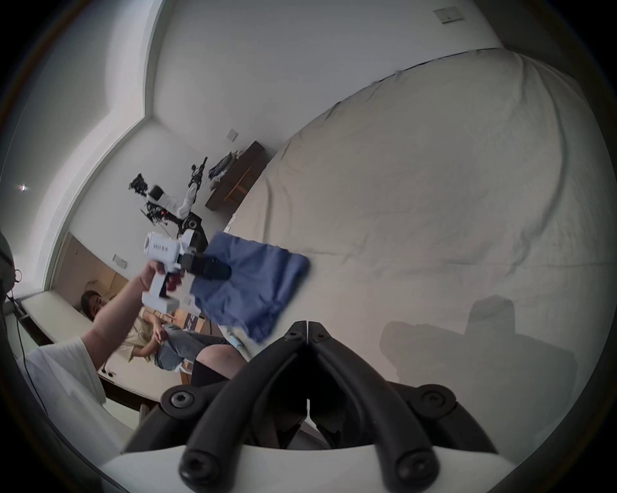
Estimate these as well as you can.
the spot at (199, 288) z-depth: 37 centimeters
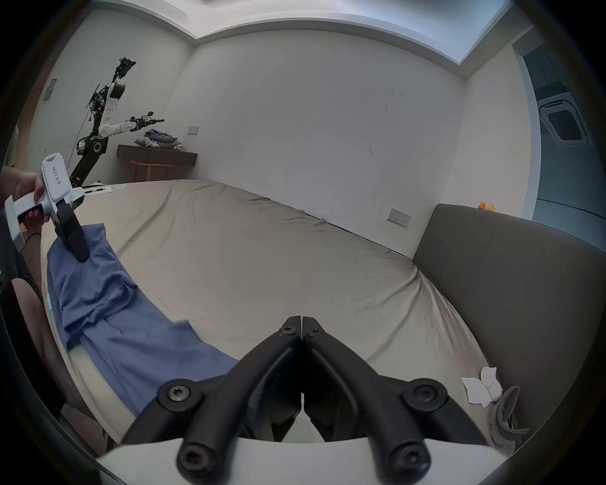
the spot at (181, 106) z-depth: 140 centimeters
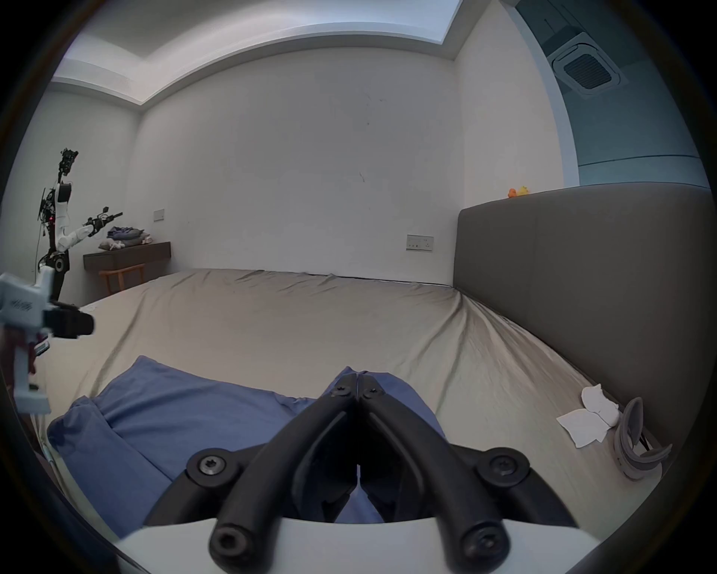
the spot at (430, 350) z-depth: 51 centimeters
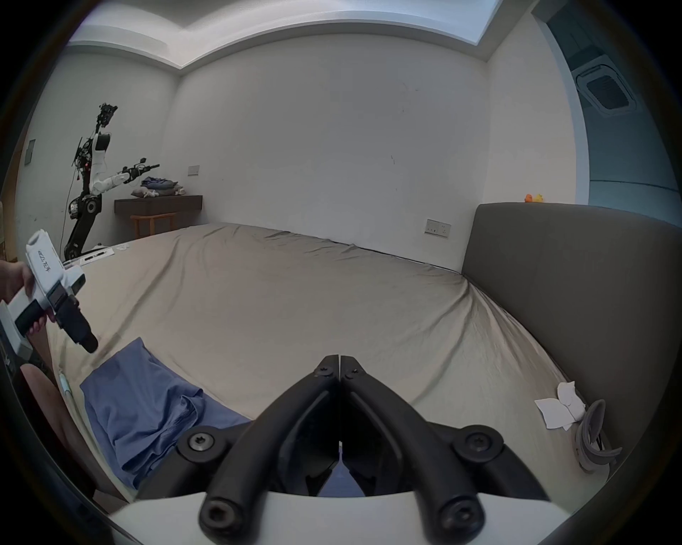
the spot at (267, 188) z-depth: 139 centimeters
